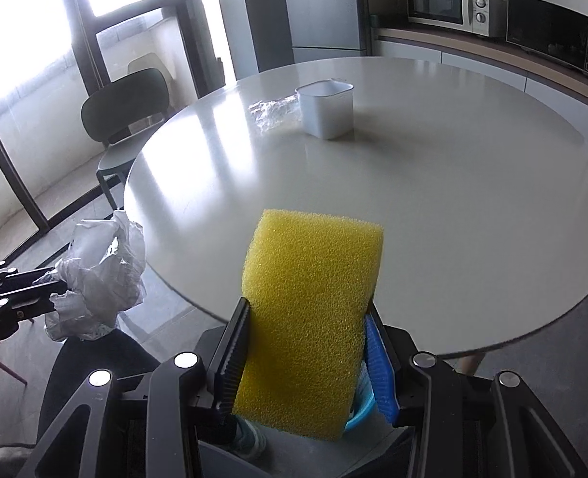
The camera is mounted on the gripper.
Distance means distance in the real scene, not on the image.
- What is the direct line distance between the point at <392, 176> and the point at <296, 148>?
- About 12.2 cm.
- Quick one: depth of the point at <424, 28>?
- Close to 103.9 cm.
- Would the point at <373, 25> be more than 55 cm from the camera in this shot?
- yes
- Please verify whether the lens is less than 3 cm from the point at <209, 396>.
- no
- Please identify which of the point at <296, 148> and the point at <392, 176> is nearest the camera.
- Going with the point at <392, 176>.
